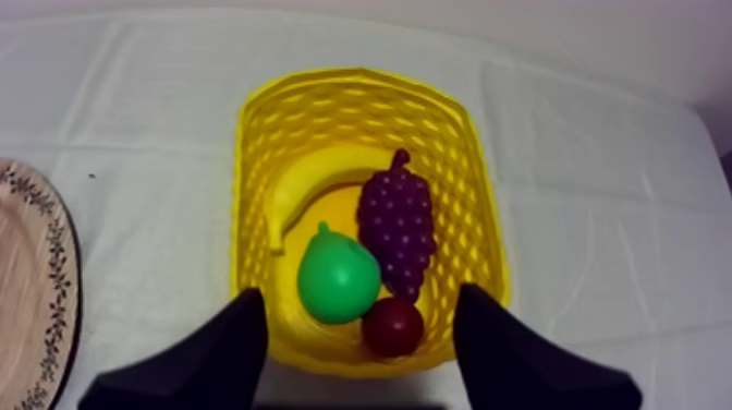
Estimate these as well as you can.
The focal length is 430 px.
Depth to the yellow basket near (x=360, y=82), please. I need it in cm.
~32.1 centimeters
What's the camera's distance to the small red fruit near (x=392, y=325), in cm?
~30.4 centimeters
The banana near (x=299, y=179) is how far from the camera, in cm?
~33.8 centimeters
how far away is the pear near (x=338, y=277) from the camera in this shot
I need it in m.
~0.289 meters
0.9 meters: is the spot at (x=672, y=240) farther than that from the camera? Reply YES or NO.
NO
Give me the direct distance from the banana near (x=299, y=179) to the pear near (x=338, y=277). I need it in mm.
~93 millimeters
